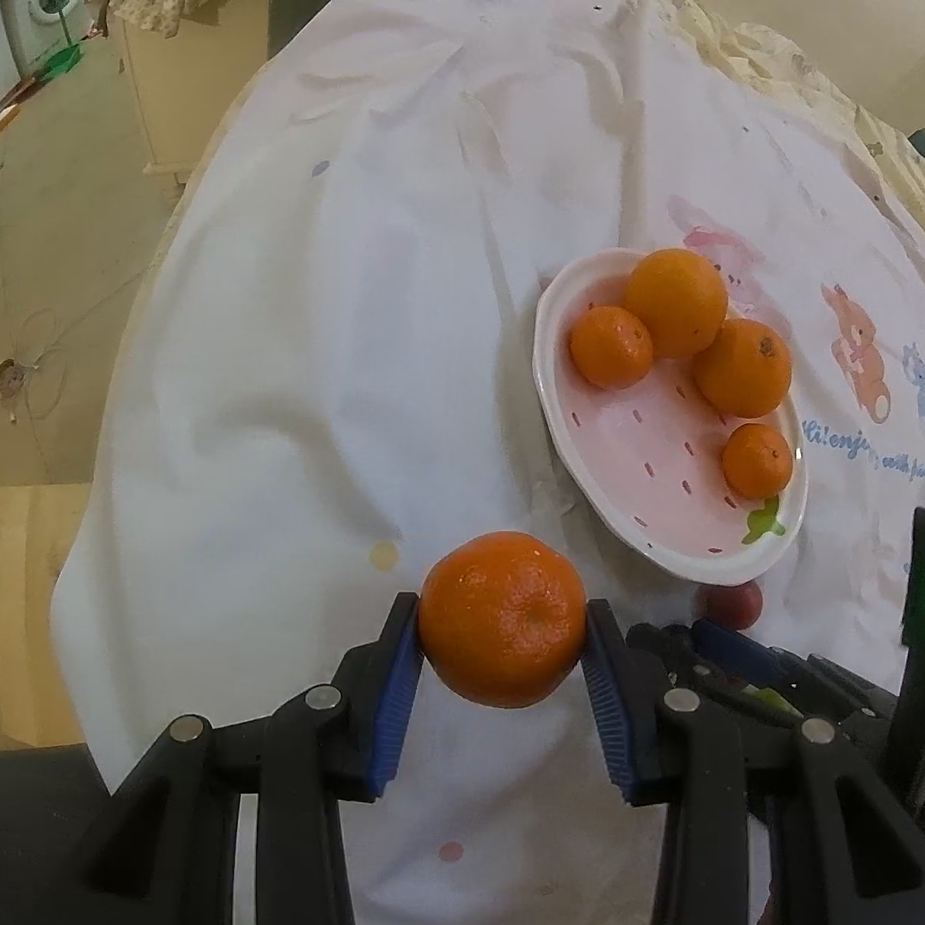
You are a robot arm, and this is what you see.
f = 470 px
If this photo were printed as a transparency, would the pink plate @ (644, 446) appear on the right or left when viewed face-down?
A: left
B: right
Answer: A: left
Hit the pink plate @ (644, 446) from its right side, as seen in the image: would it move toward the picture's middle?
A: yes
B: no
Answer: A: yes
